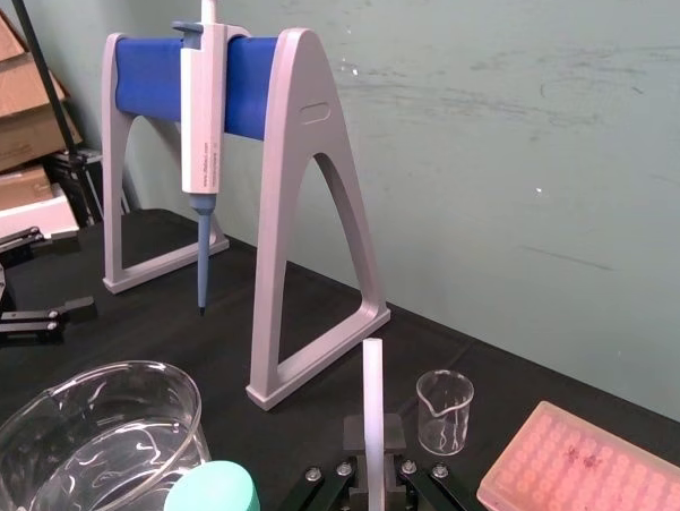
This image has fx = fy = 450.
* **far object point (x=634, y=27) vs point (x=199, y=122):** Point (x=634, y=27)
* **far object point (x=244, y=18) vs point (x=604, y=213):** Point (x=244, y=18)
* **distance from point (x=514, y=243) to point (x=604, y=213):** 13.1 cm
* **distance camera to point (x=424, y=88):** 65.1 cm
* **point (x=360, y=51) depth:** 70.1 cm
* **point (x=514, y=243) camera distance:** 65.1 cm
